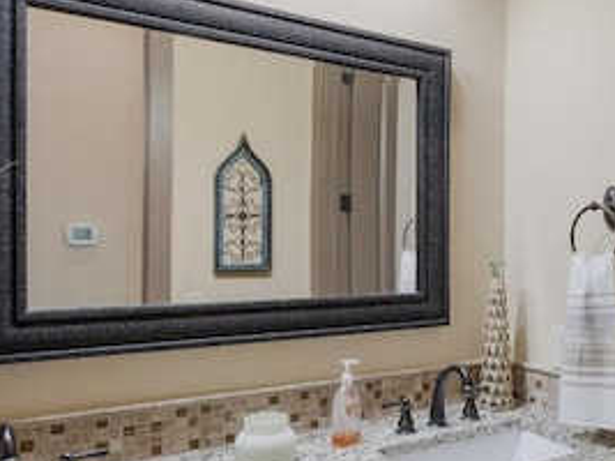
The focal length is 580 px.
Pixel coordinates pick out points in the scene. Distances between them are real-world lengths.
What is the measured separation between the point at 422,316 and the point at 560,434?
50cm

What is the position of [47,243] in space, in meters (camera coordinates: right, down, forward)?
(-0.49, 0.03, 1.34)

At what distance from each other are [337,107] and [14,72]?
679 mm

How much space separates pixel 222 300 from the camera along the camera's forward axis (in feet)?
4.74

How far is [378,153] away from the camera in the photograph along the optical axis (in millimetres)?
1620

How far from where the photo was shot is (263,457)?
4.02 ft

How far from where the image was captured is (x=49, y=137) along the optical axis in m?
1.34

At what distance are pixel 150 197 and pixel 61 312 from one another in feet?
0.96

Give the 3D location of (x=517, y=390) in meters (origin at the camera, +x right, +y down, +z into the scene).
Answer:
(0.62, 0.48, 1.60)

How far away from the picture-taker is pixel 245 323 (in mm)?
1454

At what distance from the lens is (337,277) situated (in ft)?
5.10

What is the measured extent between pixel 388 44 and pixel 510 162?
505 mm

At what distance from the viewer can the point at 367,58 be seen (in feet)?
5.25

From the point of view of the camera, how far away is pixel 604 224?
136 cm

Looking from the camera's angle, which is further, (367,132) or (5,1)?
(367,132)

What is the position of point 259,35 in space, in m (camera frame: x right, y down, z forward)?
(-0.09, -0.47, 1.50)

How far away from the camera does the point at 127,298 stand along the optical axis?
1.38 meters

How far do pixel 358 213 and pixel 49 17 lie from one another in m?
0.77

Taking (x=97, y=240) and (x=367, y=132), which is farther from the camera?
(x=367, y=132)

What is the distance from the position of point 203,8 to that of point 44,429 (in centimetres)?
96

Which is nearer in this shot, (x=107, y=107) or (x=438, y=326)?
(x=107, y=107)
